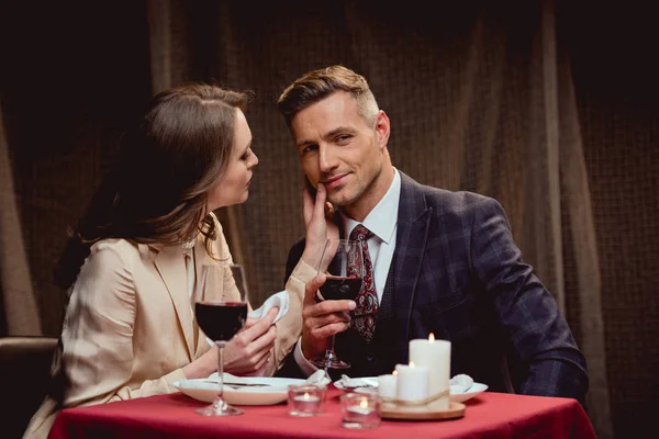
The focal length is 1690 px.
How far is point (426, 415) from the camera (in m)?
2.34
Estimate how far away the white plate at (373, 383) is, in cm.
249.6
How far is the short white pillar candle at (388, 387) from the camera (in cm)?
239.4
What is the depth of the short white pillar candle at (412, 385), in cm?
234.1
